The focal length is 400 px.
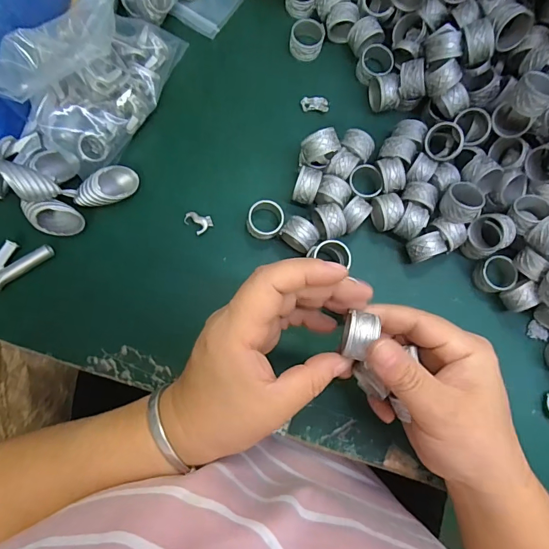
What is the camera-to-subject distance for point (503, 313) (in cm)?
31.6

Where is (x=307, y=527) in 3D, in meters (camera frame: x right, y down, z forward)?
(0.018, 0.136, 0.213)

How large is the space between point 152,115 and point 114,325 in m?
0.173

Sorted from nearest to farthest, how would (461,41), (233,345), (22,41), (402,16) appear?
1. (233,345)
2. (22,41)
3. (461,41)
4. (402,16)

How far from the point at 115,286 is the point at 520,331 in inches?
12.64

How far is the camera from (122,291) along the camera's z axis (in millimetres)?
308

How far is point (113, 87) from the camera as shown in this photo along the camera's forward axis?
286 millimetres

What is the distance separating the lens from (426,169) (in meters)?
0.305

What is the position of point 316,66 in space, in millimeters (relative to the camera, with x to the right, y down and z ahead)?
(36, -179, 342)

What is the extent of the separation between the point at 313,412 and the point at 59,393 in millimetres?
316

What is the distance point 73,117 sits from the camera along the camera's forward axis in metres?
0.300

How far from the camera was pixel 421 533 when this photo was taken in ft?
0.832

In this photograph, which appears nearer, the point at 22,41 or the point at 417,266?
the point at 22,41

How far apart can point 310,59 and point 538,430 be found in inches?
13.80

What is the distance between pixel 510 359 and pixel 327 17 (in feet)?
1.034

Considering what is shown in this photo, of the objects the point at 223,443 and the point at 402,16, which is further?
the point at 402,16

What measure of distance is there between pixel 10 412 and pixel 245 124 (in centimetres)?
36.6

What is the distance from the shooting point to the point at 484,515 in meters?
0.225

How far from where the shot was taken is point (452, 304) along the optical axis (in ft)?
1.035

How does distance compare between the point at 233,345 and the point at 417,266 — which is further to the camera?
the point at 417,266

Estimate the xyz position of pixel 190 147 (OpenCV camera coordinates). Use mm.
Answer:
(-69, -105, 329)

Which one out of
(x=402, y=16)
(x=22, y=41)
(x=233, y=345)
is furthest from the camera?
(x=402, y=16)

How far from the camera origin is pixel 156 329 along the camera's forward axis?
0.989 feet
